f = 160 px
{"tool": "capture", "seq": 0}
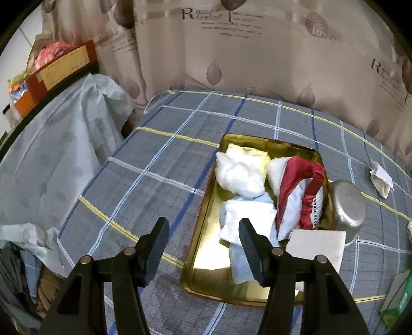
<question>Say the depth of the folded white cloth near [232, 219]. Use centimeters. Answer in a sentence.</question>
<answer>That's 17.1 centimeters.</answer>
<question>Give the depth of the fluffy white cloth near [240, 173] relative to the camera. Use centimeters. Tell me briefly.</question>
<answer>About 19.3 centimeters from the camera.</answer>
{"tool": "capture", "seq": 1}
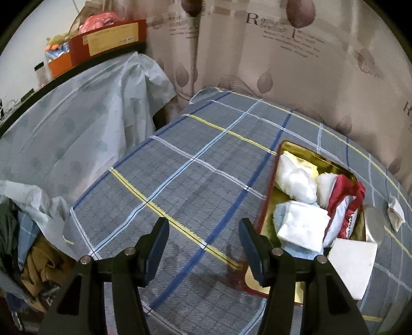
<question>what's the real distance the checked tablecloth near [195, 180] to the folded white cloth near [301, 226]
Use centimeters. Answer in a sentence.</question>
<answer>They're about 16.3 centimeters apart.</answer>
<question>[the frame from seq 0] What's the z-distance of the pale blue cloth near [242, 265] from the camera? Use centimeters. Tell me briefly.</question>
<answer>Somewhere near 14.9 centimeters.</answer>
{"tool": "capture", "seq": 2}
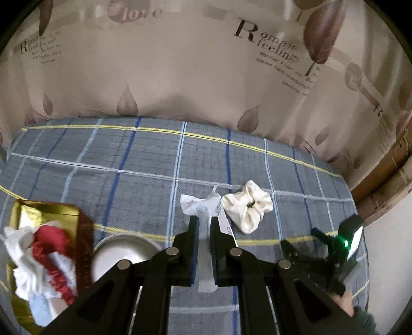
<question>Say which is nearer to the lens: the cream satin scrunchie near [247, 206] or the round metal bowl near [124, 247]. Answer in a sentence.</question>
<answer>That would be the round metal bowl.</answer>
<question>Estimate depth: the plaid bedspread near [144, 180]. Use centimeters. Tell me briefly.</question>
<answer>Estimated at 26.4 centimeters.</answer>
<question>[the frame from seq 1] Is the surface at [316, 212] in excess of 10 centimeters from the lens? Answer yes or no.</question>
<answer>yes</answer>
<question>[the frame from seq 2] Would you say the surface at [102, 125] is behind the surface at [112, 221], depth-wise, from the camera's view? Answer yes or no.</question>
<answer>yes</answer>
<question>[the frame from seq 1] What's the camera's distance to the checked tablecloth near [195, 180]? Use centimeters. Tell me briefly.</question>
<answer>Looks like 24.3 centimeters.</answer>
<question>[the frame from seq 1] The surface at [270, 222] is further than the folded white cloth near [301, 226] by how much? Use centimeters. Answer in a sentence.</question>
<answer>I'd say 4.8 centimeters.</answer>
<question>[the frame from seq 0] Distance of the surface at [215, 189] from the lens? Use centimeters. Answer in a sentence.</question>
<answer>I'd estimate 23.8 centimeters.</answer>
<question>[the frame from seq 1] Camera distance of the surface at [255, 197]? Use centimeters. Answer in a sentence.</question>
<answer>I'd estimate 22.6 centimeters.</answer>
